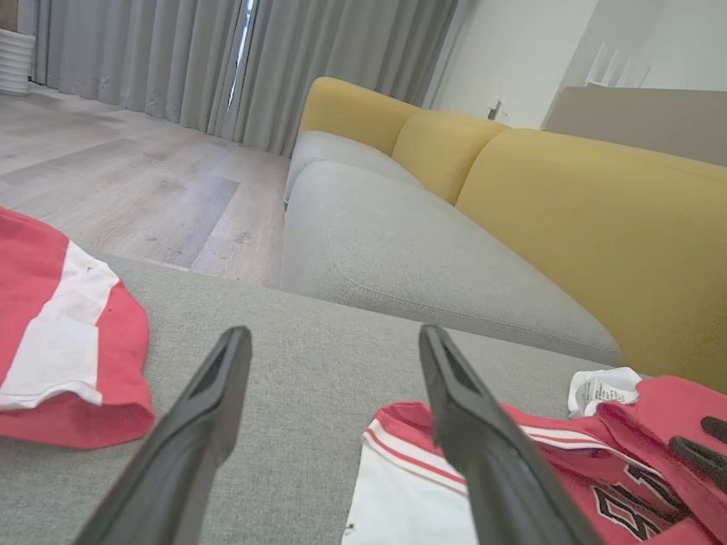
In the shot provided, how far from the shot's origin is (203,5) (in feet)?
10.083

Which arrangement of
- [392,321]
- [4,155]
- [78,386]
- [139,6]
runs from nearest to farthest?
1. [78,386]
2. [392,321]
3. [4,155]
4. [139,6]

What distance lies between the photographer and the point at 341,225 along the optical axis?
81.8cm

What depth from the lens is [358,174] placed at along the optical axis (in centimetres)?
139.1

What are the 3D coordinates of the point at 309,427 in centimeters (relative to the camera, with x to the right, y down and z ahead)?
(-3.2, 9.1, 23.8)

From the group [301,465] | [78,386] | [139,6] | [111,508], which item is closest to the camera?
[111,508]

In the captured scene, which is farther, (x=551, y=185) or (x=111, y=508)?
(x=551, y=185)

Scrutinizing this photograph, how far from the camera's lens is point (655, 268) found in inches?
31.60

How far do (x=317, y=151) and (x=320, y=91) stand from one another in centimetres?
101.6

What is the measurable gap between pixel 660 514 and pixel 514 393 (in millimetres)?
127

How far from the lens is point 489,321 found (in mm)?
658

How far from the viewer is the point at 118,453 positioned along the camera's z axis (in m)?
0.182

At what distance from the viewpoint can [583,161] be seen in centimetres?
110.8

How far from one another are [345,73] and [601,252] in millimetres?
2949

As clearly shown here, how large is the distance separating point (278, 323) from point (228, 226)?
136.2 cm

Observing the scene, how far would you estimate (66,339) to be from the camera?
21.2 cm

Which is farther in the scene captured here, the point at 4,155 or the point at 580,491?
the point at 4,155

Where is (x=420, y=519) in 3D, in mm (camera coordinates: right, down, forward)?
(28, 121, 199)

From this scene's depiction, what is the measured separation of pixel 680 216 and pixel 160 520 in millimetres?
960

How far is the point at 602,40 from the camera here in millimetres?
1761

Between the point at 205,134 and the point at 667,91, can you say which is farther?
the point at 205,134

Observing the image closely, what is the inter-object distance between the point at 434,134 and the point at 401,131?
25.23 inches

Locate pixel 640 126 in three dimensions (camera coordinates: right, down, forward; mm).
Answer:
(842, -443, 1363)
